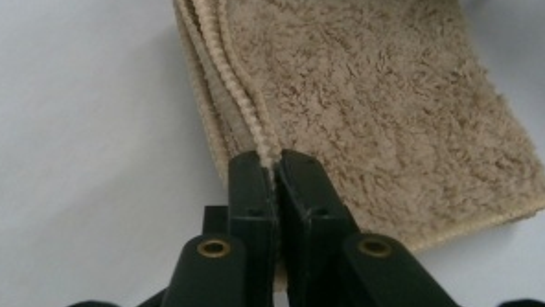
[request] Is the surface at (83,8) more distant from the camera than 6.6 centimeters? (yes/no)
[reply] Yes
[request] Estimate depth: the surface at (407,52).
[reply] Approximately 15.7 centimeters
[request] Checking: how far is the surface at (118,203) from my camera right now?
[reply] Approximately 13.1 centimeters
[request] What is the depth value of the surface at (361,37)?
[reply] Approximately 15.4 centimeters
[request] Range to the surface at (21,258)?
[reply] Approximately 11.6 centimeters
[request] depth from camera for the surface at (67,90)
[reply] Approximately 14.2 centimeters
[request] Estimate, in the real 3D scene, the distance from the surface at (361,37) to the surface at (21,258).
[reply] Approximately 14.0 centimeters
